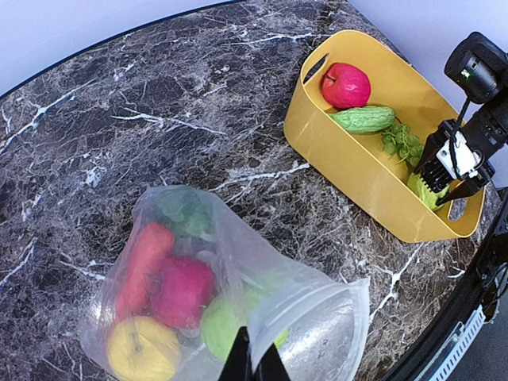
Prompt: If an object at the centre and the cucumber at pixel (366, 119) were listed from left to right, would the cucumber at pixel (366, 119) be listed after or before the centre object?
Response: after

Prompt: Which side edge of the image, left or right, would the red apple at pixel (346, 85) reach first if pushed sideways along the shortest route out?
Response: right

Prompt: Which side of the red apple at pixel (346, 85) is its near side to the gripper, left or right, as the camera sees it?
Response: left

